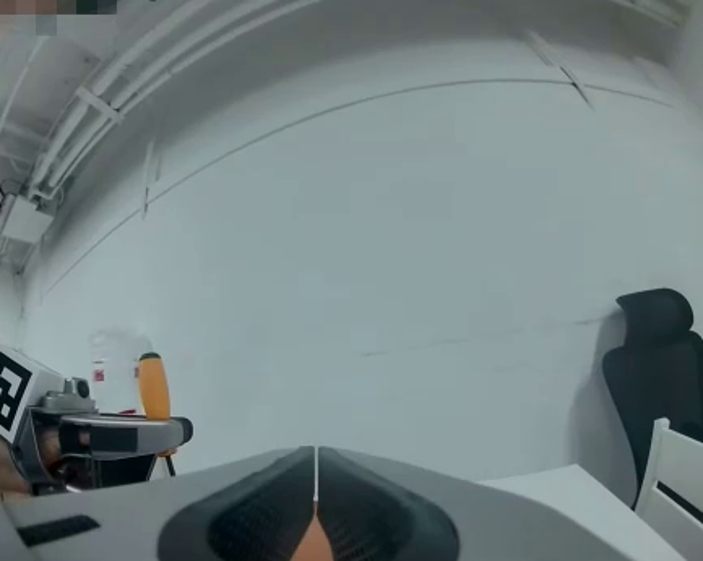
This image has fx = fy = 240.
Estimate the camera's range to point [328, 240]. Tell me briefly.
Roughly 88.7 cm from the viewpoint.
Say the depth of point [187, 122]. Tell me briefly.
Close to 137.5 cm.
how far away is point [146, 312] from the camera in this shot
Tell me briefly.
Roughly 105.6 cm from the viewpoint.
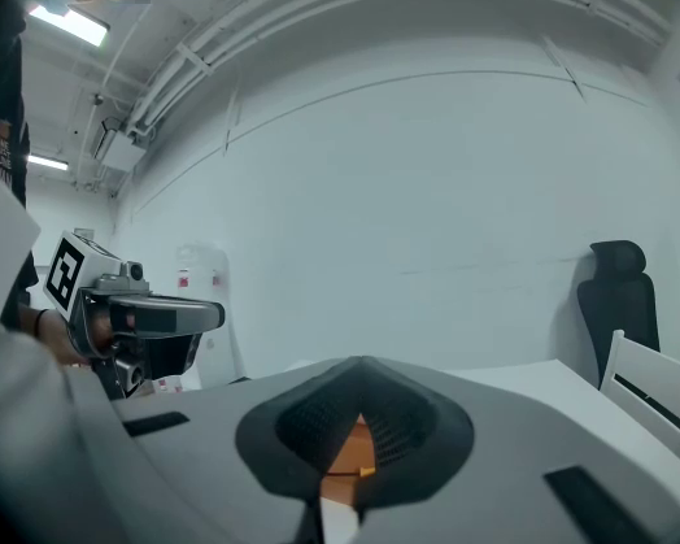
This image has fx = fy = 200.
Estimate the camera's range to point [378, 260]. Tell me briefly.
Roughly 84.2 cm from the viewpoint.
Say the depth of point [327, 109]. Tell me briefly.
Close to 93.1 cm.
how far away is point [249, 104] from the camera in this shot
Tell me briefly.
Roughly 124.7 cm from the viewpoint.
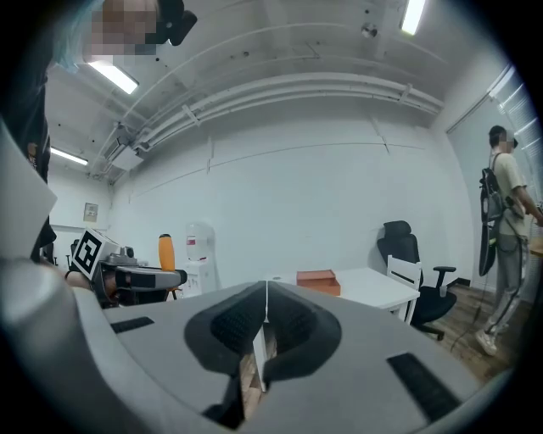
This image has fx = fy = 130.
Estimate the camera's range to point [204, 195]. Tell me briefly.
Roughly 163.0 cm from the viewpoint.
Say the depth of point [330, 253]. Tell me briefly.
Close to 121.6 cm.
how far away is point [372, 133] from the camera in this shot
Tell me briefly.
Roughly 126.3 cm from the viewpoint.
